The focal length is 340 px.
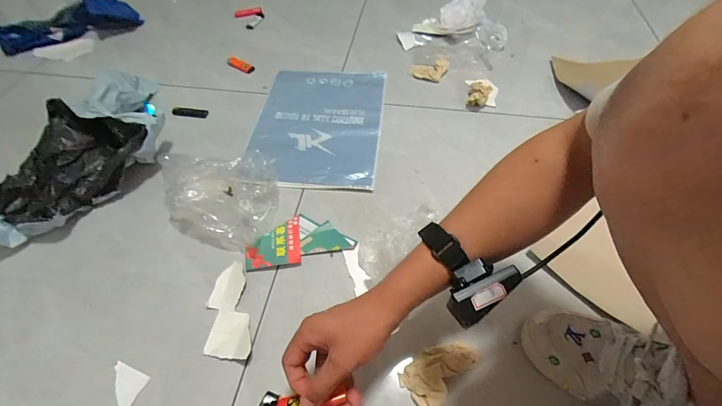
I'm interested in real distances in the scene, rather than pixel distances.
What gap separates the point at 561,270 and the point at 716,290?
1.348ft

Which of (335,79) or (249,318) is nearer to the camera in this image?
(249,318)

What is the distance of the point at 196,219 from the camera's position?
1.837 ft

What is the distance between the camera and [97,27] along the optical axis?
0.98 metres

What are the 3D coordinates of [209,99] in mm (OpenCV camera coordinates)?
(-354, -242, 790)

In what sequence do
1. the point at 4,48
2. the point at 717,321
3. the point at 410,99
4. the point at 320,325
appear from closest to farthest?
the point at 717,321, the point at 320,325, the point at 410,99, the point at 4,48

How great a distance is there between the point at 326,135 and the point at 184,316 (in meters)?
0.41

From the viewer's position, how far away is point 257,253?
53.9 cm

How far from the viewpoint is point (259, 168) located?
0.59 meters

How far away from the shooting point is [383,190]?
2.025 ft

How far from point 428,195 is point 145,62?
100.0 cm

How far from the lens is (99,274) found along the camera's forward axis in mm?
531

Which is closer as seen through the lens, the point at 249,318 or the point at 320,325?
the point at 320,325

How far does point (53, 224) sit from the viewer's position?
1.843 feet

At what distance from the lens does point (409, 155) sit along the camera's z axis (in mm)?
678

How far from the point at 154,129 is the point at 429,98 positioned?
568 mm

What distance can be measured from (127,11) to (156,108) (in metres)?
0.48

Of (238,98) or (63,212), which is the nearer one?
(63,212)

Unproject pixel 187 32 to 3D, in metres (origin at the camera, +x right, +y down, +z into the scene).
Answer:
(-0.504, -0.494, 0.983)

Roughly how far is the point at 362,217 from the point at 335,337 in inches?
11.38

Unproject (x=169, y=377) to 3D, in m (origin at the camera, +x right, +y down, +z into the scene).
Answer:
(-0.255, 0.232, 0.451)

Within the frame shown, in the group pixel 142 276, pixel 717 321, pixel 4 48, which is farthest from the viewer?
pixel 4 48

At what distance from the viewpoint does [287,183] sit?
24.96 inches
